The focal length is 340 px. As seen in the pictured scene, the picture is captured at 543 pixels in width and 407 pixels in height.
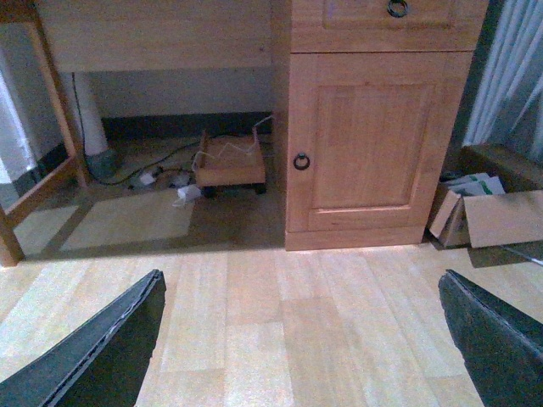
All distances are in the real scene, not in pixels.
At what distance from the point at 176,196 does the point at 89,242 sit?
34.0 centimetres

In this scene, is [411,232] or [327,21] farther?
[411,232]

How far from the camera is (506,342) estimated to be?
7.5 cm

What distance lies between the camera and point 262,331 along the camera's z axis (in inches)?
29.19

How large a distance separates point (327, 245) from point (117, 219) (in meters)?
0.70

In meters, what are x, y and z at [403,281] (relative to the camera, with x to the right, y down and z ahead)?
(0.338, 0.189, 0.866)

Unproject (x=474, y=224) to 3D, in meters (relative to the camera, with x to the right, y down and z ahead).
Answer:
(0.515, 0.043, 0.852)

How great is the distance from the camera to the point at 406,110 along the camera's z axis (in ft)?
2.65

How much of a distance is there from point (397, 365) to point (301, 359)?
0.19 m

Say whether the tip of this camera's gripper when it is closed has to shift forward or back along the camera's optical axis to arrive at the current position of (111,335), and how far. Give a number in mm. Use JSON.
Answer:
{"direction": "back", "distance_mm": 28}

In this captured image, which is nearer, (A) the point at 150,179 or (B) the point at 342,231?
(B) the point at 342,231

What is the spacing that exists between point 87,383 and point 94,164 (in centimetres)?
154.1

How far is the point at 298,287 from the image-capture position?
2.798ft

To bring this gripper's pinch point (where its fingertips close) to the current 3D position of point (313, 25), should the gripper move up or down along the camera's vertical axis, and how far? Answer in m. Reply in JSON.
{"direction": "up", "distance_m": 0.403}

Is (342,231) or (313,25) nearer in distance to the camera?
(313,25)

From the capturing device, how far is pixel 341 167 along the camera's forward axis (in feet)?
2.86

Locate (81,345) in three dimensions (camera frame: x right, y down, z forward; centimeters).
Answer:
(-3.9, 2.8, 6.9)

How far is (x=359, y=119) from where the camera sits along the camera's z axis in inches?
31.93

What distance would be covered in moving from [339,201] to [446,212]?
0.28 metres

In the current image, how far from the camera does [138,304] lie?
8.2 centimetres

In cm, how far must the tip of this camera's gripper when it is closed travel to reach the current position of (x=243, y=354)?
65.6

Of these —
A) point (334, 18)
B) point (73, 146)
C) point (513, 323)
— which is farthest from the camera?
point (73, 146)

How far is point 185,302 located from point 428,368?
1.794 ft

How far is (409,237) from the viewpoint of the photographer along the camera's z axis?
988mm

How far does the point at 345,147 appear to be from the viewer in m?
0.85

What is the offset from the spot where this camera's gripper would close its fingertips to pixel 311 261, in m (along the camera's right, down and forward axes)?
(0.102, 0.126, 0.830)

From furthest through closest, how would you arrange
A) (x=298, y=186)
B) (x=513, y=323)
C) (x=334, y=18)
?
(x=298, y=186) > (x=334, y=18) > (x=513, y=323)
